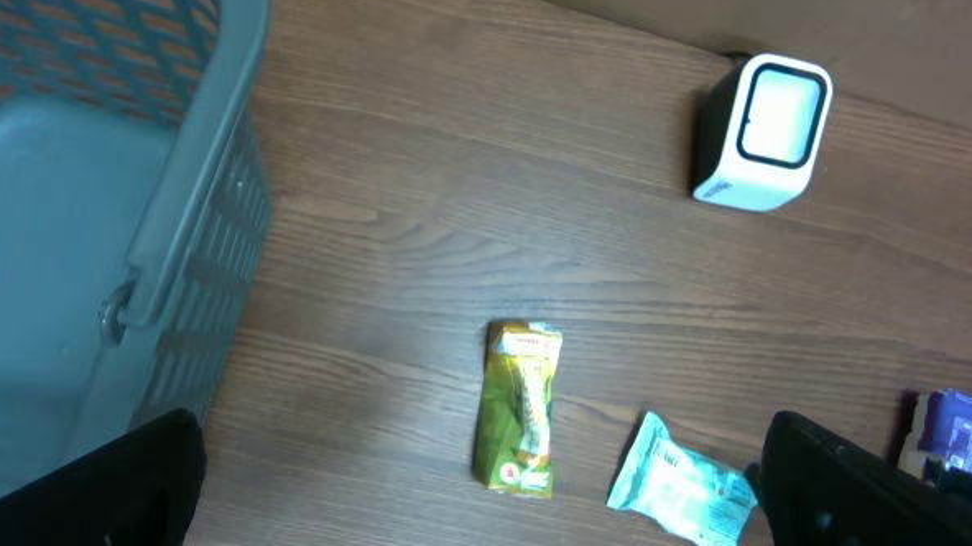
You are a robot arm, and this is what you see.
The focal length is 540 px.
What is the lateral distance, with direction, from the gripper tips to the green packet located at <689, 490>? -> Right by 182 mm.
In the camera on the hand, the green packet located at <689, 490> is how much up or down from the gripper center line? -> Down by 308 mm.
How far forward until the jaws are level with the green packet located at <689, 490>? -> 245 mm.
